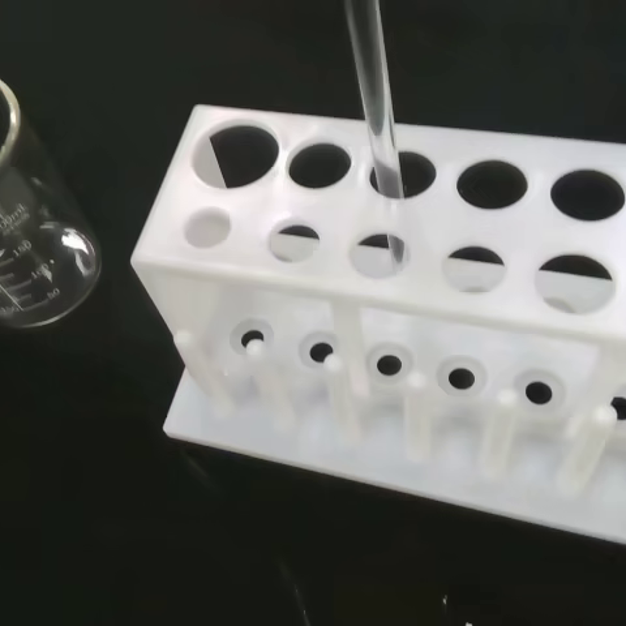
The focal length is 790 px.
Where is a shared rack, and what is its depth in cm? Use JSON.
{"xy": [407, 327], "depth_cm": 32.5}
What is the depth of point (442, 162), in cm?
26.1
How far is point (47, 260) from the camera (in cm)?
33.8
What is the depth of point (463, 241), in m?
0.245
